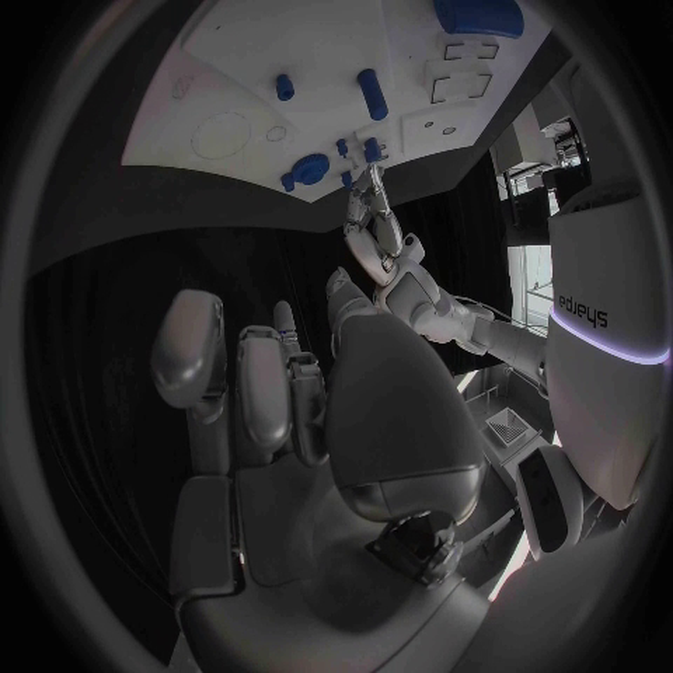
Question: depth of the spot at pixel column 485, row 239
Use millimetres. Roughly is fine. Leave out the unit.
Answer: 1149

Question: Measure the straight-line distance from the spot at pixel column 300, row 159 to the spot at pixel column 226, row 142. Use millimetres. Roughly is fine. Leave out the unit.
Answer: 118

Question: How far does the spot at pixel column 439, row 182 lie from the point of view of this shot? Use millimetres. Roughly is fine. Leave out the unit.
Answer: 483

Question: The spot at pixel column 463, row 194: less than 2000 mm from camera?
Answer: yes

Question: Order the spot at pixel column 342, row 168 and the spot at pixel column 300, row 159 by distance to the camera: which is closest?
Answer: spot at pixel column 300, row 159

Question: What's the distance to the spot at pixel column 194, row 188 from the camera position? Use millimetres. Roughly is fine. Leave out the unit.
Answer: 182

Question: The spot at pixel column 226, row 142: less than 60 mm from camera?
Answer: no

